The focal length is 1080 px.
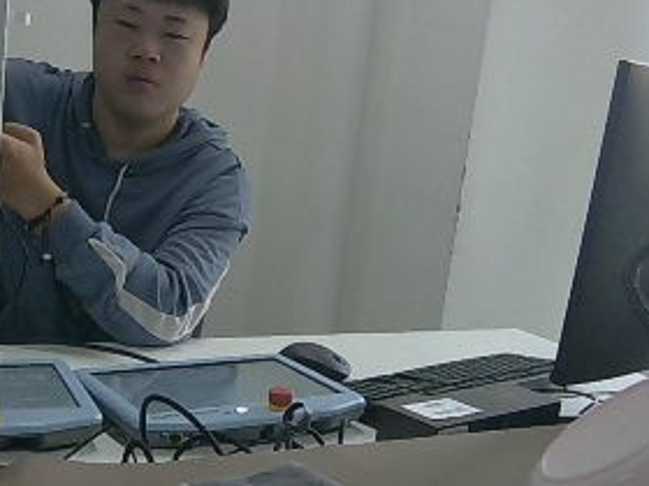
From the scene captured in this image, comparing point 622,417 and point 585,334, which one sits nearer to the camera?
point 622,417

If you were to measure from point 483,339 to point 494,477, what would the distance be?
0.925m

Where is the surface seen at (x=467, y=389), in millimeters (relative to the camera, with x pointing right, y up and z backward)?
(167, -174, -1270)

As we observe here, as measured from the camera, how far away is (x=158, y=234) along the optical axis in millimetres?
1644

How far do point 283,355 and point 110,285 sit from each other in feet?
0.837

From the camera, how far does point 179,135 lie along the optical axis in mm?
1677

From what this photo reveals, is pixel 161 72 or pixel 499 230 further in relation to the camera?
pixel 499 230

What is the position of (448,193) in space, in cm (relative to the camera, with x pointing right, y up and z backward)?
(27.8, 11.1, -246.1)

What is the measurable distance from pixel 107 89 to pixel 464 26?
1096mm

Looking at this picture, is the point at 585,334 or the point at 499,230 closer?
the point at 585,334

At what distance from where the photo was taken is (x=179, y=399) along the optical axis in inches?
46.85

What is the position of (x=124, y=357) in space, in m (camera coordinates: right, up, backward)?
(-0.265, -0.151, -1.406)

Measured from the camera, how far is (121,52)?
5.033ft

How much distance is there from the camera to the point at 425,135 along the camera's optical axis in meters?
2.506

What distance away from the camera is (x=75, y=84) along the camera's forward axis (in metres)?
1.664

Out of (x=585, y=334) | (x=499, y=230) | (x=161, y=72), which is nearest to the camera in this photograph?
(x=585, y=334)

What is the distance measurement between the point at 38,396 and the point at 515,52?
1644mm

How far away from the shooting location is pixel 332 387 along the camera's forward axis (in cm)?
129.6

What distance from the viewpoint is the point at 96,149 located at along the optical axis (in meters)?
1.643

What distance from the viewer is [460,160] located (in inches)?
96.17

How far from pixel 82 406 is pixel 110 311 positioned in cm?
35.2

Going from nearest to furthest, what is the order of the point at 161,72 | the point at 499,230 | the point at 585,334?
the point at 585,334, the point at 161,72, the point at 499,230

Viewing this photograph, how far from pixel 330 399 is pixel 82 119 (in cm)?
65.8
